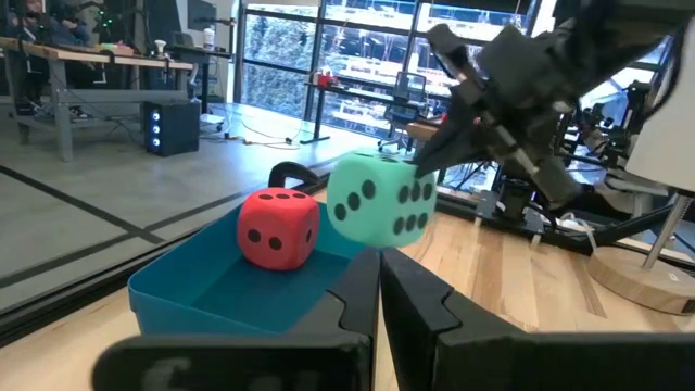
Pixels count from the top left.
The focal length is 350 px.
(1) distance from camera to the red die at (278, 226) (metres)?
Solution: I'd estimate 0.397 metres.
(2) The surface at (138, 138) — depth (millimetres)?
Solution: Estimated at 3674 millimetres.
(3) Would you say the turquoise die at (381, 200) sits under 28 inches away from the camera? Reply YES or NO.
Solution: YES
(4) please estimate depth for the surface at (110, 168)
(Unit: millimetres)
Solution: The surface at (110, 168) sits about 2834 millimetres away.
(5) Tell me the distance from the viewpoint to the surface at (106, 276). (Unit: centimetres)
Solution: Roughly 33.7 centimetres.
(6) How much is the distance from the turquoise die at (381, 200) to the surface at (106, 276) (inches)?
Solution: They're about 10.8 inches apart.
